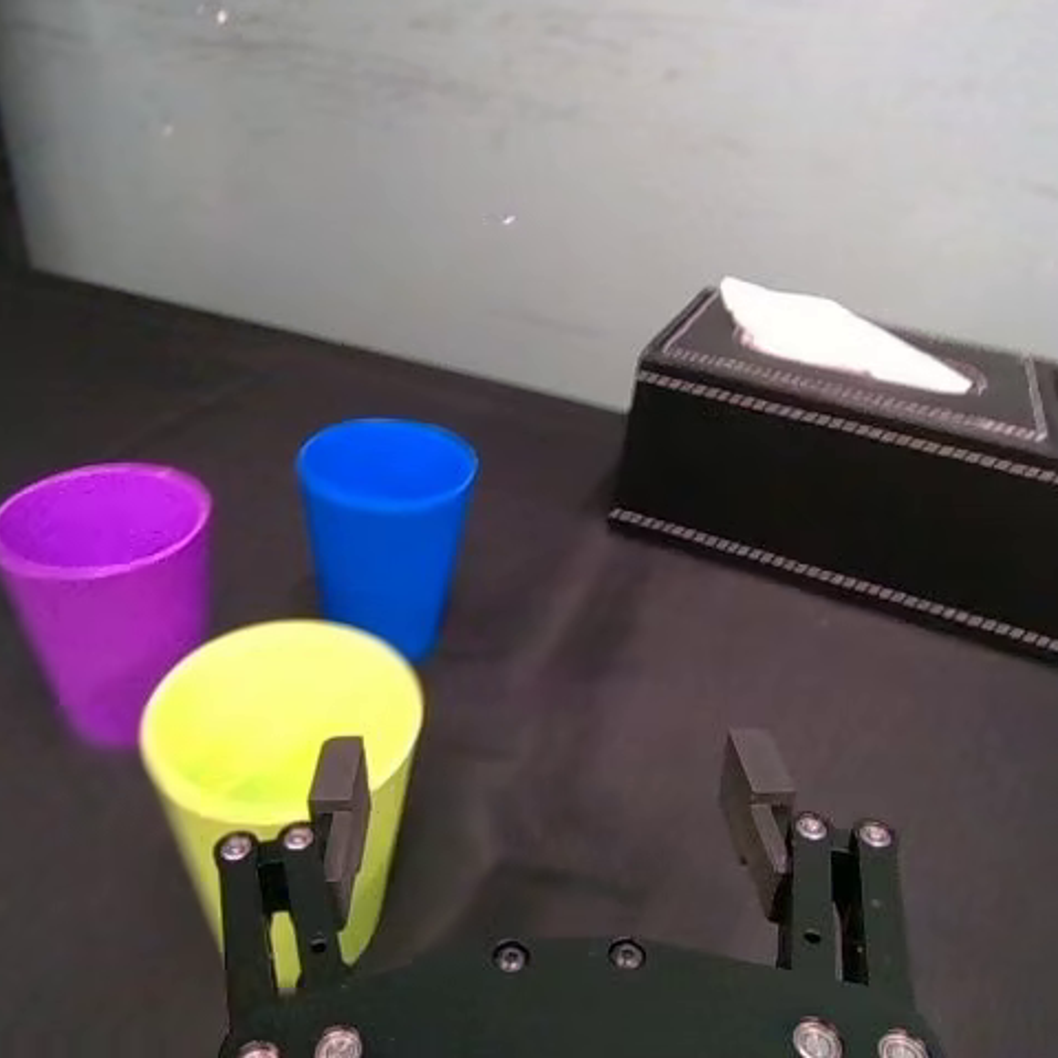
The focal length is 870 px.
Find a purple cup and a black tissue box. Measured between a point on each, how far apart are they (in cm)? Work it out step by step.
Purple cup: at (100, 578), depth ≈ 24.1 cm
Black tissue box: at (880, 497), depth ≈ 37.0 cm
Difference in the image plane ≈ 27.7 cm
Depth difference = 37.0 − 24.1 = 12.9 cm
Total distance = √(difference in the image plane² + depth difference²) = √(27.7² + 12.9²) = 30.6 cm
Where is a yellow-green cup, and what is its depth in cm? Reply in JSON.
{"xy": [267, 715], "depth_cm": 23.4}
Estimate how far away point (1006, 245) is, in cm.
64.9
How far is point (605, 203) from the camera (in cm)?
75.9
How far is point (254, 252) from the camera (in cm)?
94.0
